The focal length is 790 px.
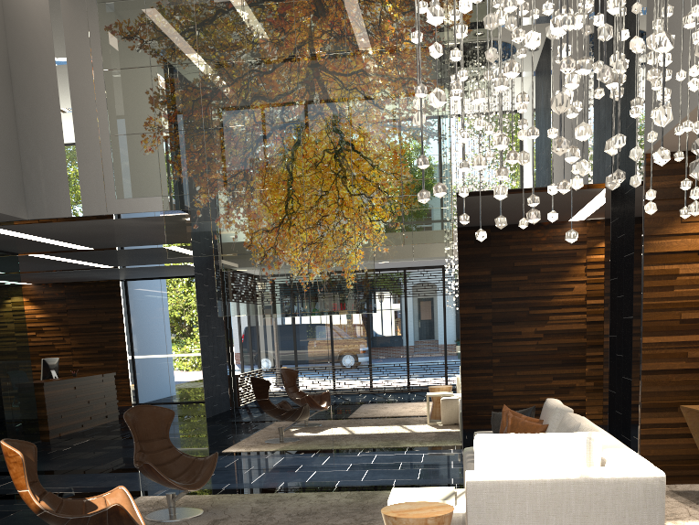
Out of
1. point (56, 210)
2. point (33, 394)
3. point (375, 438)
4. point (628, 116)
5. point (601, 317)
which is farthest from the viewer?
point (33, 394)

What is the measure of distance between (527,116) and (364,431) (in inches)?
140

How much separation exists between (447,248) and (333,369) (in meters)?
1.73

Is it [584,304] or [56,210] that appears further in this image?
[584,304]

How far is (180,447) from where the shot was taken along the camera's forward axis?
1056 centimetres

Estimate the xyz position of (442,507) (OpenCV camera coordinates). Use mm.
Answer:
(499, 1277, 4047)

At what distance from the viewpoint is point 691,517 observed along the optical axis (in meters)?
5.49

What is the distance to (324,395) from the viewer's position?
27.8ft

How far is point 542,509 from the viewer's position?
156 inches

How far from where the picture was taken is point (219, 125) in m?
7.86

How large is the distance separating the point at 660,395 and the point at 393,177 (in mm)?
3077

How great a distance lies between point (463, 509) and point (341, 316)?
4.31 m

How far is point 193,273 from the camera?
688 inches

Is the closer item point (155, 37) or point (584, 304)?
point (155, 37)

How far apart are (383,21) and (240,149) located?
1.67 meters

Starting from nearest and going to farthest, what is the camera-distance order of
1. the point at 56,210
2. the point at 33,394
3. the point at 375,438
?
the point at 375,438 → the point at 56,210 → the point at 33,394

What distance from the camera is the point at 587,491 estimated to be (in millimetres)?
3929

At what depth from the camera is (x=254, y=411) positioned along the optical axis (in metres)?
8.56

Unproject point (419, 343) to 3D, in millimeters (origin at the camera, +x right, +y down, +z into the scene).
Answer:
(741, 834, 8387)

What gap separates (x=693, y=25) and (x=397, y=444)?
617cm

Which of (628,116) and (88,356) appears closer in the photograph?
(628,116)

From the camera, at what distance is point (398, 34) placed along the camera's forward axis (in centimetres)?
771

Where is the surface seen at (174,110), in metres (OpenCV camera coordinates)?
(-1.60, -1.34, 7.93)
